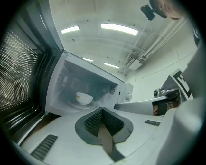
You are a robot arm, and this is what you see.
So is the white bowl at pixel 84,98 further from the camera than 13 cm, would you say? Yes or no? yes
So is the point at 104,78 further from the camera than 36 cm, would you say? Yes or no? no
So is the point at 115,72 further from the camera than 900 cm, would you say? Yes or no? no
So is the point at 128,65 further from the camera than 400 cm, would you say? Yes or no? no
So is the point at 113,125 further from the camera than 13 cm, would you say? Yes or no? no
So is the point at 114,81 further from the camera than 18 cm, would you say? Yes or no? yes
